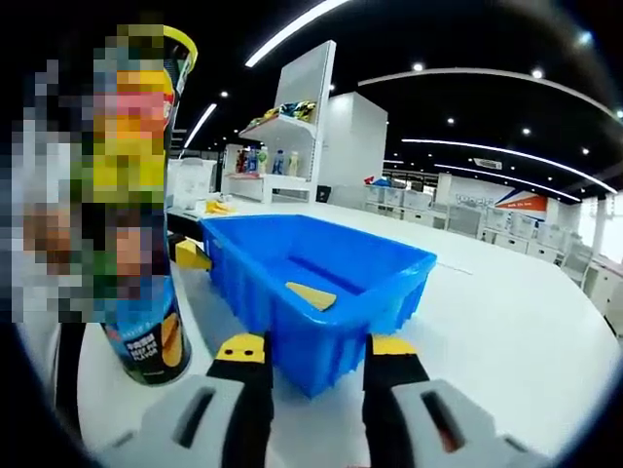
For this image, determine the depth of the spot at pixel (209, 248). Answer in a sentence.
I'd estimate 20.0 cm.
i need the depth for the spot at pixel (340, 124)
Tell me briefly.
286.5 cm from the camera.
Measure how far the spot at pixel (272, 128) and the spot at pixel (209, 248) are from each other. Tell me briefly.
About 126.2 cm apart.
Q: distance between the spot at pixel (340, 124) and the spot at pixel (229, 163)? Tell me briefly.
Roughly 510.0 cm.
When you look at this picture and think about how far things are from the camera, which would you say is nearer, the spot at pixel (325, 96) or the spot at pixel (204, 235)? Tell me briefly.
Should be the spot at pixel (204, 235).
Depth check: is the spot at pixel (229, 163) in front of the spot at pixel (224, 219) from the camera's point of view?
no
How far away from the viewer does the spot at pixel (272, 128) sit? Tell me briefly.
Close to 121.1 cm.
